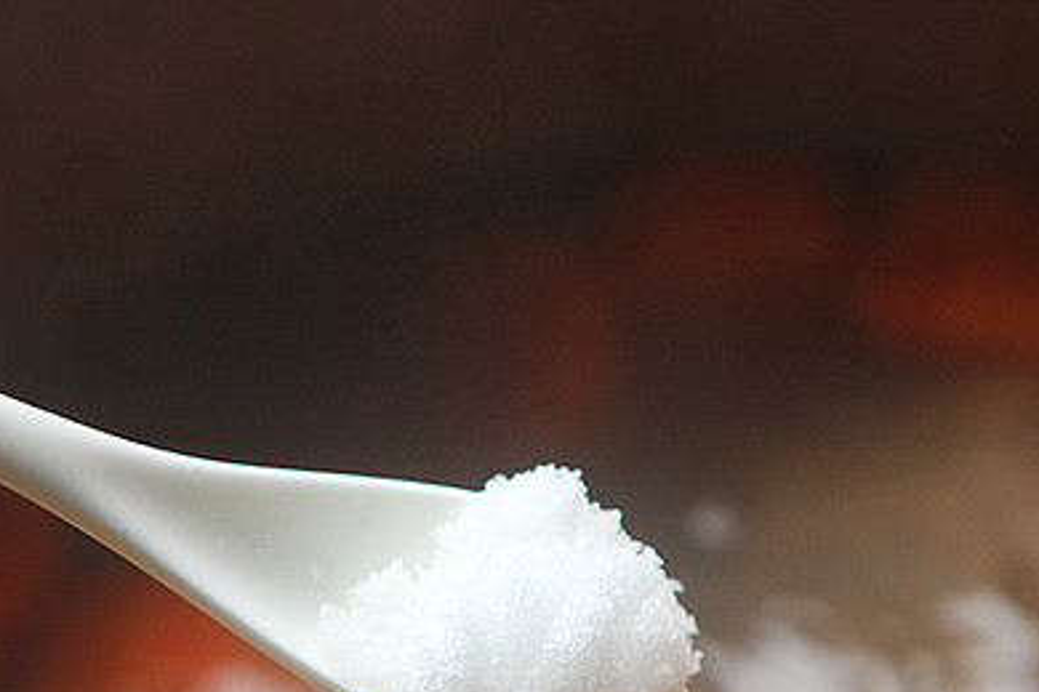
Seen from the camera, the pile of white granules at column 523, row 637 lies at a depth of 21 cm.
